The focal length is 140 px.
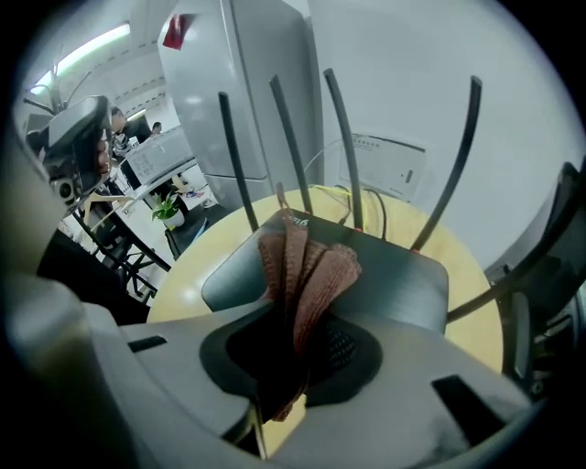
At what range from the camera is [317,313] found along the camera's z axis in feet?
0.268

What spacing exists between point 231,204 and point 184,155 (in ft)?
1.722

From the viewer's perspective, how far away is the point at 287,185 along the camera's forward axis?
652 mm

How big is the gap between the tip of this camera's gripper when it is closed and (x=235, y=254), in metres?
0.093

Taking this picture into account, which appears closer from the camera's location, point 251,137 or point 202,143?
point 251,137

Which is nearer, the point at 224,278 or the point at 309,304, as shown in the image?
the point at 309,304

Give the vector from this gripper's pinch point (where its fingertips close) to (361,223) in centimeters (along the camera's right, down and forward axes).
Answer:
(9.7, -6.4, 6.7)

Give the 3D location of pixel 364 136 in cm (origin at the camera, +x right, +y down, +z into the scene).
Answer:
(25.8, -34.3, 41.0)

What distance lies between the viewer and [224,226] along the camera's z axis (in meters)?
0.280

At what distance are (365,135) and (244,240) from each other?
1.756 ft

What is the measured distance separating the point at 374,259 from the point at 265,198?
0.280 meters

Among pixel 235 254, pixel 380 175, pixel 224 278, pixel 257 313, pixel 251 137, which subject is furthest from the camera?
pixel 380 175

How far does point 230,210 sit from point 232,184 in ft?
0.611

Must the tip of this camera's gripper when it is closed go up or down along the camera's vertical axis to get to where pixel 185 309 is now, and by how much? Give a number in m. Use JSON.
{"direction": "down", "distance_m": 0.066}

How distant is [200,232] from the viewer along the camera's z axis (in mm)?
629

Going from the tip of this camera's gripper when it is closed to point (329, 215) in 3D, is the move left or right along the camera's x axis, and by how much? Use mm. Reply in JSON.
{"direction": "right", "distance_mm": 76}

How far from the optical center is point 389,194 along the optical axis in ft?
1.525

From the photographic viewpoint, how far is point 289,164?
612mm

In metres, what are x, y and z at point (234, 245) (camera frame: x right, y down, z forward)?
(-0.108, 0.025, 0.241)

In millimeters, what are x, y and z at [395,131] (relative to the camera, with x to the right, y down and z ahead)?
(334, -330, 333)

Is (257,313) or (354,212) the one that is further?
(354,212)

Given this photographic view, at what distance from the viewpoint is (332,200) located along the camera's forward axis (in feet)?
0.962

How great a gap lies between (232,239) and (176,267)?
0.127m

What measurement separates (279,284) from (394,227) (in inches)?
9.29

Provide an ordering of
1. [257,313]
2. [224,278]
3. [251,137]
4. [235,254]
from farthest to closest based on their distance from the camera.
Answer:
[251,137]
[235,254]
[224,278]
[257,313]

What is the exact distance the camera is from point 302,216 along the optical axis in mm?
196

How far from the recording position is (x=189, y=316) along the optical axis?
154 millimetres
